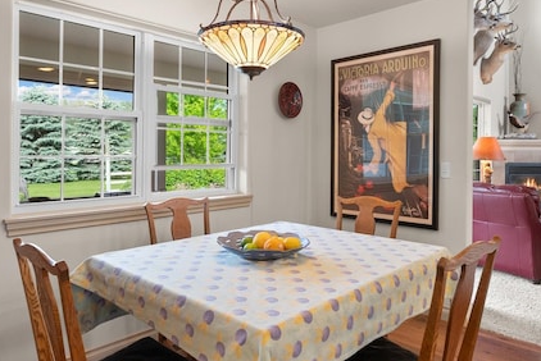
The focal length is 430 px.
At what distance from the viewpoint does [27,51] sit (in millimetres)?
2412

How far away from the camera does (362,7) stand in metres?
3.51

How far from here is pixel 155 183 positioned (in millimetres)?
3050

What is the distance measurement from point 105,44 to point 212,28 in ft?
3.95

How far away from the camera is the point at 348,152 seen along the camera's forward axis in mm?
3954

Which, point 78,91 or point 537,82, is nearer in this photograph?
point 78,91

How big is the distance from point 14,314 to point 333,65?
10.2ft

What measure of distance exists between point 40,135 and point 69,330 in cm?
157

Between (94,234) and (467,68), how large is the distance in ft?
9.36

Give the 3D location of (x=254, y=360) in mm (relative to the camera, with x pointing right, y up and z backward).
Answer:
(-45, -495, -1244)

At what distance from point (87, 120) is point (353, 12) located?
93.1 inches

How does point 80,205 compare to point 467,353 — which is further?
point 80,205

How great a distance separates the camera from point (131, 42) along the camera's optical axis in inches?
113

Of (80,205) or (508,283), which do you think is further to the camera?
(508,283)

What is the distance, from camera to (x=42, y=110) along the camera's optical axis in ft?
8.05

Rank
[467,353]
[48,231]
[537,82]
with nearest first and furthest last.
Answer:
[467,353], [48,231], [537,82]

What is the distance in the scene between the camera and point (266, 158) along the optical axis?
372cm

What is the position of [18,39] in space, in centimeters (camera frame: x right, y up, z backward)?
(-140, 79, -233)

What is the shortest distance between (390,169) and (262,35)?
7.10 feet

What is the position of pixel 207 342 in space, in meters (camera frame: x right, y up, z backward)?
(-0.20, -0.50, -1.38)

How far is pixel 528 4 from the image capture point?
302 inches

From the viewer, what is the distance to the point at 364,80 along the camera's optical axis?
12.4 feet

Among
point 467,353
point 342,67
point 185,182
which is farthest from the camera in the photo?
point 342,67
